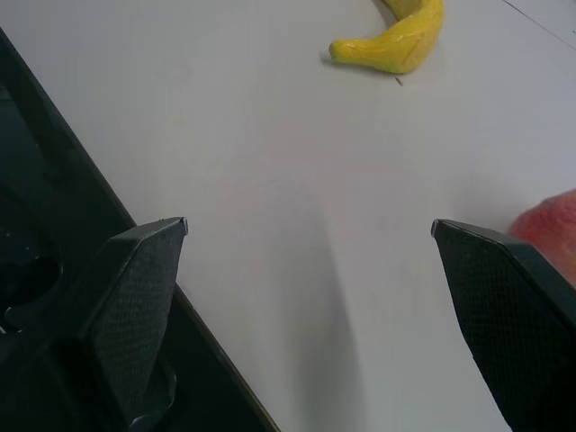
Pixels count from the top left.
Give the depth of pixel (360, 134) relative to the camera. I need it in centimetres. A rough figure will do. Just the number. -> 21
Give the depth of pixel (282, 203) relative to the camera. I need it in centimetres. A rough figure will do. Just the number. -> 17
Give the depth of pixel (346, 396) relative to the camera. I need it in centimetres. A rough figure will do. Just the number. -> 13
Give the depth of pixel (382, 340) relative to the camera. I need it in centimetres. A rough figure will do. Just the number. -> 14
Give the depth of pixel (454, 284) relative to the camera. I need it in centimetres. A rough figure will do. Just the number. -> 9
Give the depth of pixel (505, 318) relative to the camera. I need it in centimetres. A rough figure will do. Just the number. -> 7
